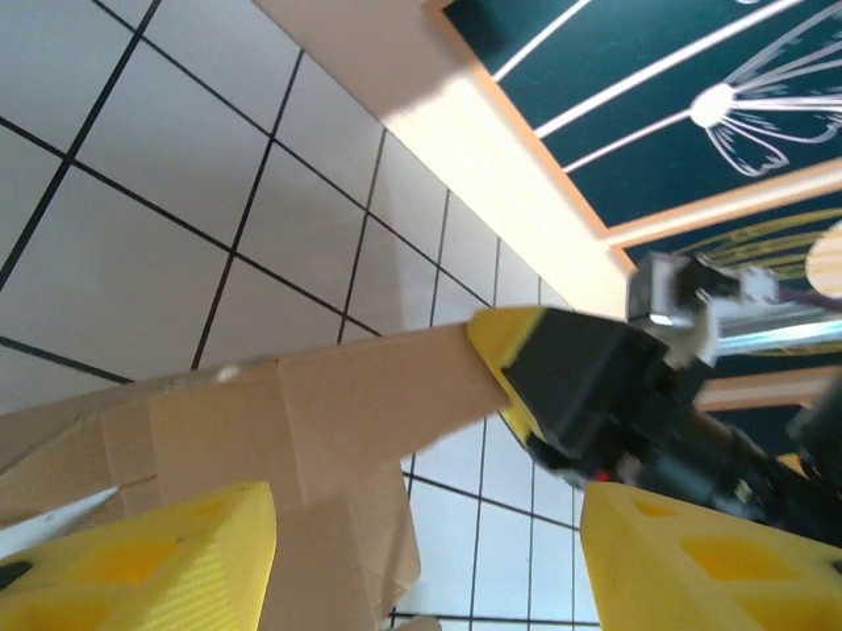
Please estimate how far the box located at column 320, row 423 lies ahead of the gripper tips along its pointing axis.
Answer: 7.4 cm
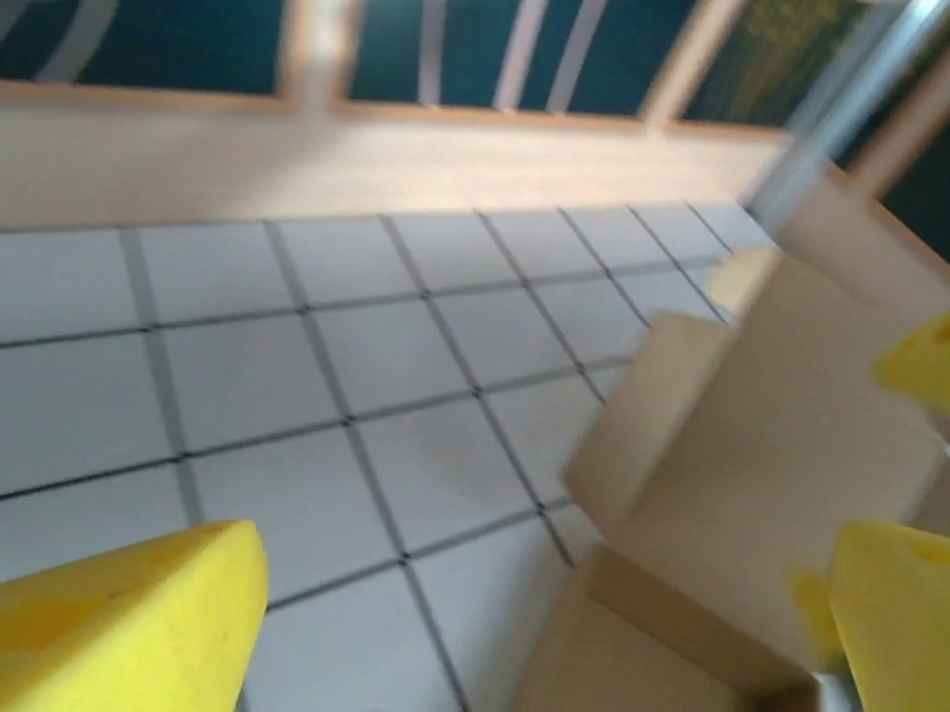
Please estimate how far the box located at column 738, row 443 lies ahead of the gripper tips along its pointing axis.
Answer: 24.5 cm
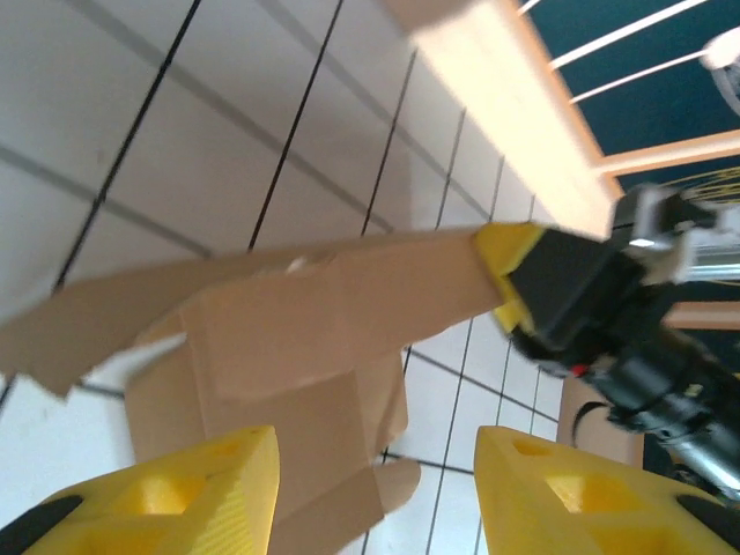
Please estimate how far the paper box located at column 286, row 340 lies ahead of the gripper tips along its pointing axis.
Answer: 7.4 cm
